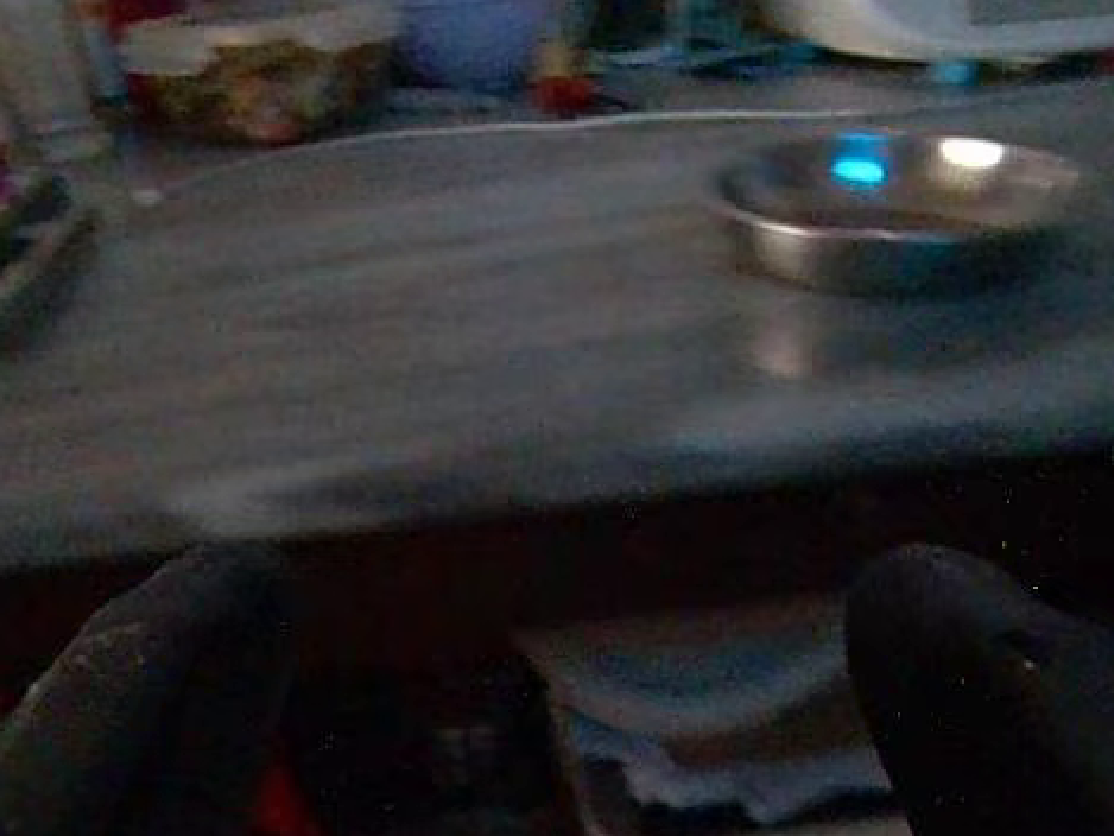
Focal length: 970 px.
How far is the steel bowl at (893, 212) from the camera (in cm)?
35.5
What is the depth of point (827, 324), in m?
0.33
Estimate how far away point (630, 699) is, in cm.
74.1
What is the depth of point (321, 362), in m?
0.34
